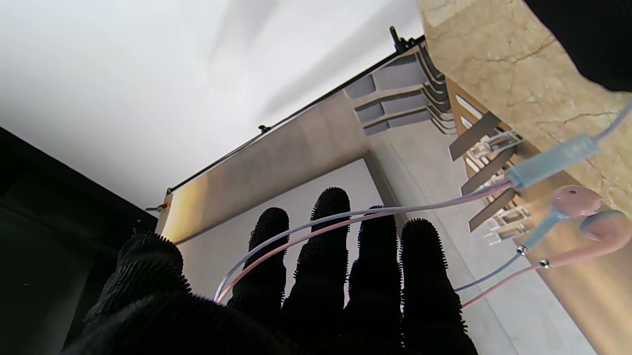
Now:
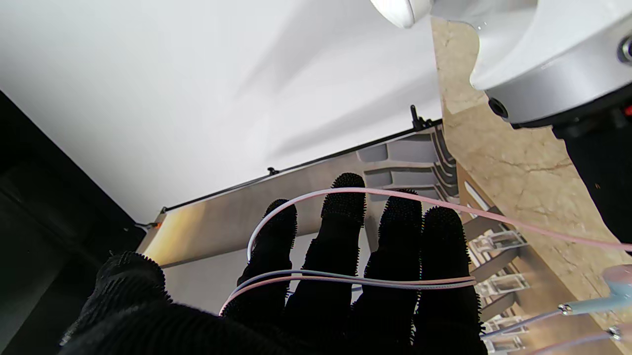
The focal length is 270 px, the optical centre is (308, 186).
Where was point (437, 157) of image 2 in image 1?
[425, 77]
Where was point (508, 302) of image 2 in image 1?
[509, 197]
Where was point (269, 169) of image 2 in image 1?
[261, 128]
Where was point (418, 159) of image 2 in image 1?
[407, 84]
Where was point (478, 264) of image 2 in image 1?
[477, 169]
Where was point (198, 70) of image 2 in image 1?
[162, 42]
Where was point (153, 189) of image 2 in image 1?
[150, 174]
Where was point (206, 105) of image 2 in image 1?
[181, 78]
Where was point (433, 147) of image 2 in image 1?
[420, 67]
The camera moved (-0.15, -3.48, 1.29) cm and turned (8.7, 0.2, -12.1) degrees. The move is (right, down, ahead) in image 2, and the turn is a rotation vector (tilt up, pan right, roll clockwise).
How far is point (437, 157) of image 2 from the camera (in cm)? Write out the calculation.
In image 1: (425, 77)
Lens distortion: small
Without the rotation = (425, 77) rotated by (-8.7, -0.2, 12.1) degrees = (434, 147)
Shift in y = 147 - 157 = -10 px
Pixels from centre = 147 - 186 = -39 px
Depth = (focal length · move down - pixels from centre · move ahead) / shift = (270 · (-3.48) - (-39) · 1.29) / (-10) = (-939.6 - (-50.31)) / (-10) = -889.29 / (-10) = 88.9 cm
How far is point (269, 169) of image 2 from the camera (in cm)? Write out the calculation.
In image 1: (261, 128)
Lens distortion: small
Without the rotation = (261, 128) rotated by (-8.7, -0.2, 12.1) degrees = (270, 161)
Shift in y = 161 - 169 = -8 px, too small to triangulate
Depth by eye ≈ 108.5 cm
